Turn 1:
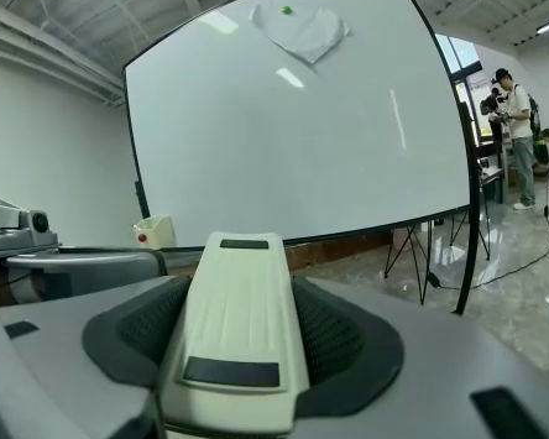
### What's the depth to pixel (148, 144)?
0.606 meters

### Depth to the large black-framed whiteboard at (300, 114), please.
0.494 meters

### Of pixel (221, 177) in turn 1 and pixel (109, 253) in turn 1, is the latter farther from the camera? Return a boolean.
False

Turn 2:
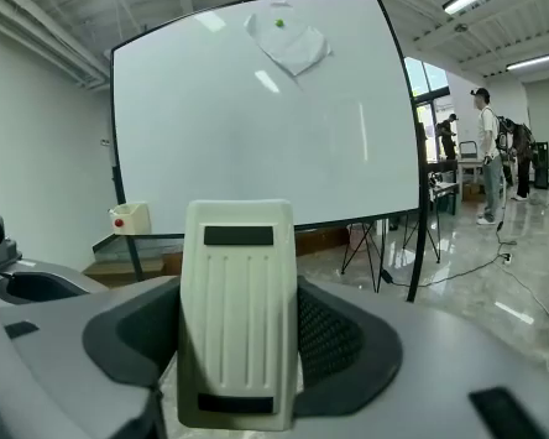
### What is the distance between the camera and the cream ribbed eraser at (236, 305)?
0.080 meters

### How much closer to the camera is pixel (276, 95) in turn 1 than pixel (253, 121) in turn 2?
0.081 meters

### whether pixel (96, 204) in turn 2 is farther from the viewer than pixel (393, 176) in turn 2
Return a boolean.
True

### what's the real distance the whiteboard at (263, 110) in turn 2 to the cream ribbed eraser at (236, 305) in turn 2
0.622 meters

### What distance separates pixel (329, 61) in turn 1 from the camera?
0.431 meters

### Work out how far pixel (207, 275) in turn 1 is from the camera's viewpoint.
0.096 meters

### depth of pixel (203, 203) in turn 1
0.636 meters

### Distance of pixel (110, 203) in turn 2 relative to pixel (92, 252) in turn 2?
0.821 meters

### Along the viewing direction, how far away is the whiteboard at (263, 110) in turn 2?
0.557 meters

